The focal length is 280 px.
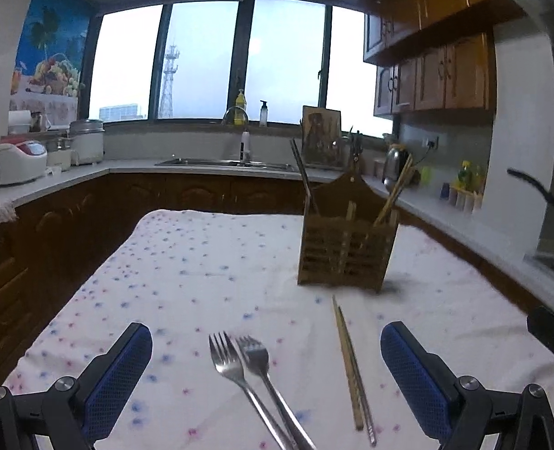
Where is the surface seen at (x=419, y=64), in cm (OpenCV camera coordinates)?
(93.3, -105.1, 145.9)

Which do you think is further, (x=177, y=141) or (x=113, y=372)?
(x=177, y=141)

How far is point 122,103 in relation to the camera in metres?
1.933

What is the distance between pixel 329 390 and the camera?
0.927 ft

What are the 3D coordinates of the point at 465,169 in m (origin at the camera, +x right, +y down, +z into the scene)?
(1.136, -0.344, 1.412)

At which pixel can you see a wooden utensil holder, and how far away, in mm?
[346, 243], 467 mm

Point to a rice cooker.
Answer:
(16, 161)

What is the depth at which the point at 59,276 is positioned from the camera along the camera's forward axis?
3.329ft

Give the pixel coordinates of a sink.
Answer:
(226, 163)

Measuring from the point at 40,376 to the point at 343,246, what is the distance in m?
0.482

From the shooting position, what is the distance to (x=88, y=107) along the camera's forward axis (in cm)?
188.9

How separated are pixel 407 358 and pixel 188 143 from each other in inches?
85.87

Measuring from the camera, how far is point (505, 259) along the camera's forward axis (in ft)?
2.009

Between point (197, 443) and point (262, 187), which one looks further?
point (262, 187)

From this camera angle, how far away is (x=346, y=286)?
1.653 feet

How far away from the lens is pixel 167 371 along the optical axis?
0.925ft

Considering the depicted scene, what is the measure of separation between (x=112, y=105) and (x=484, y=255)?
2.577 m

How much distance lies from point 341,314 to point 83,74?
2644 millimetres

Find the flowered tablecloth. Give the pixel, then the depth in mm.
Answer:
(190, 279), 479 mm

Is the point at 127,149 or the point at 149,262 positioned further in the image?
the point at 127,149

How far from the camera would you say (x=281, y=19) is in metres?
1.881
